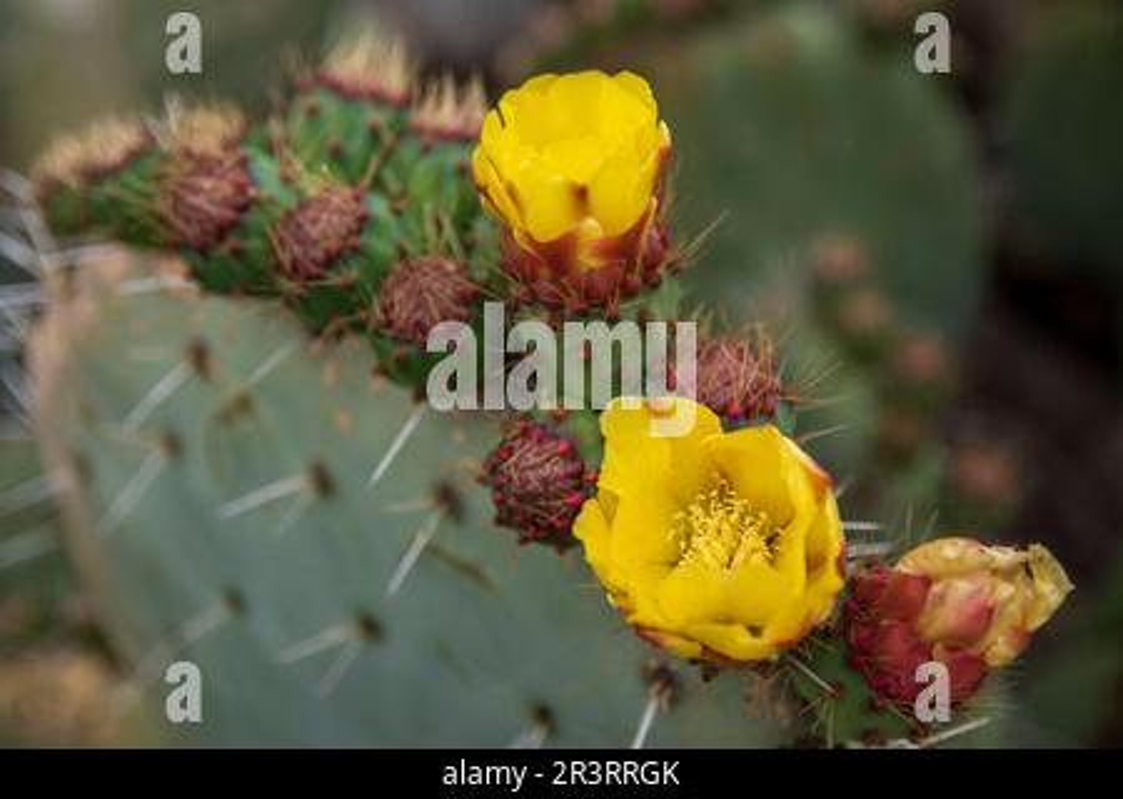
Input: Is the breadth of the yellow cactus flower at column 712, row 535 smaller than 9 cm? True or false?
Output: True
Input: Estimate depth: the yellow cactus flower at column 712, row 535. [centimeters]
Output: 65.9 cm
